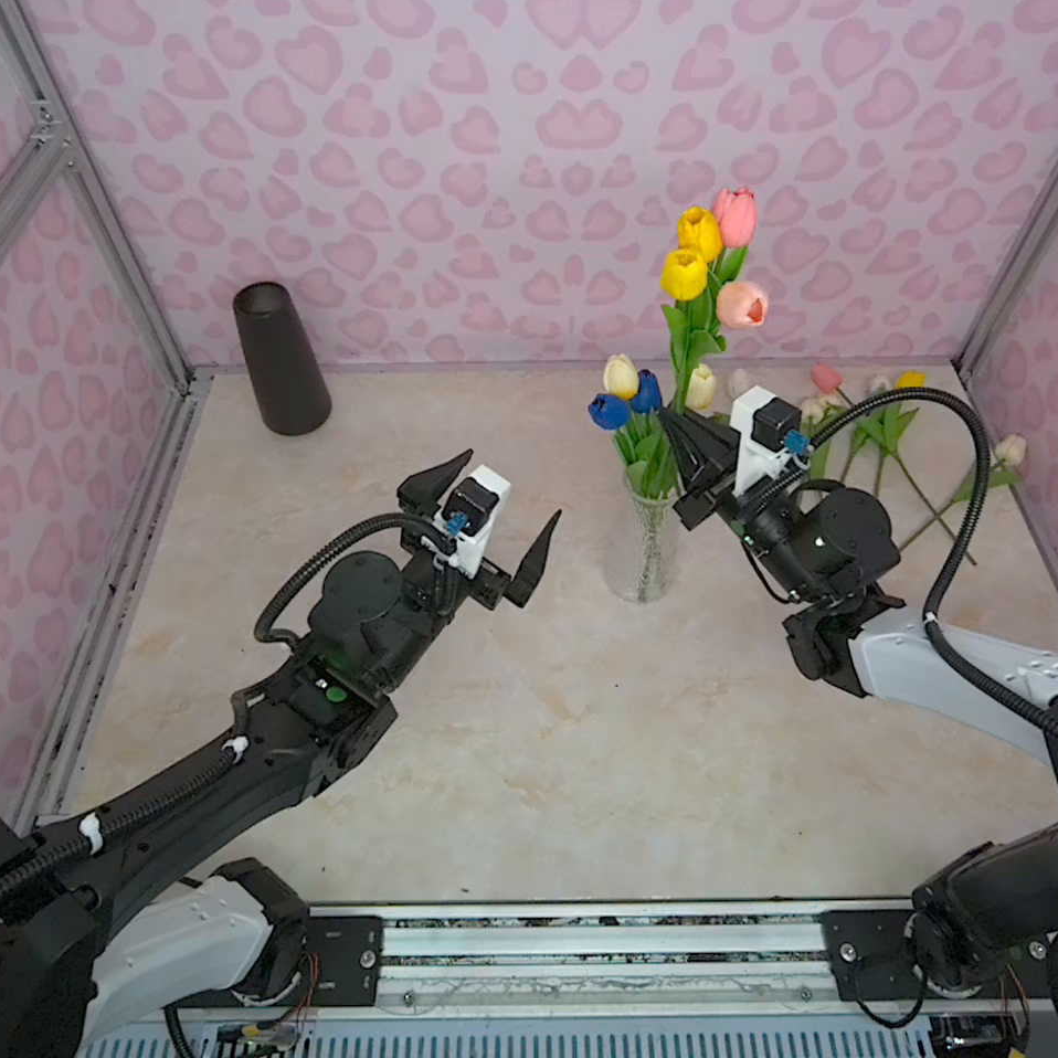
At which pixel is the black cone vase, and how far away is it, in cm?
(295, 399), 111.9 cm
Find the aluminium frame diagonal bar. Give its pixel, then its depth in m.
(44, 161), 0.886 m
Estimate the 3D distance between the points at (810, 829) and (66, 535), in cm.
89.4
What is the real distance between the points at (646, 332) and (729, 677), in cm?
51.5
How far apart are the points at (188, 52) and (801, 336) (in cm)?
88.3
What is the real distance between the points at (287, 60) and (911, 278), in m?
0.858
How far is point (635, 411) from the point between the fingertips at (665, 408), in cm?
6.9
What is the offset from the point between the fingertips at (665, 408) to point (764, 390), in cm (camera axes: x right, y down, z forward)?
6.5, -1.1, -9.7
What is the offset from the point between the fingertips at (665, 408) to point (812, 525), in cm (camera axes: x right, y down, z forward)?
9.3, 9.5, -12.8
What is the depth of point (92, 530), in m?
1.046
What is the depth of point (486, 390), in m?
1.203
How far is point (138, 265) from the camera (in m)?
1.092
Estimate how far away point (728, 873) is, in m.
0.803
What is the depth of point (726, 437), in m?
0.726
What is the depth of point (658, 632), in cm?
96.0
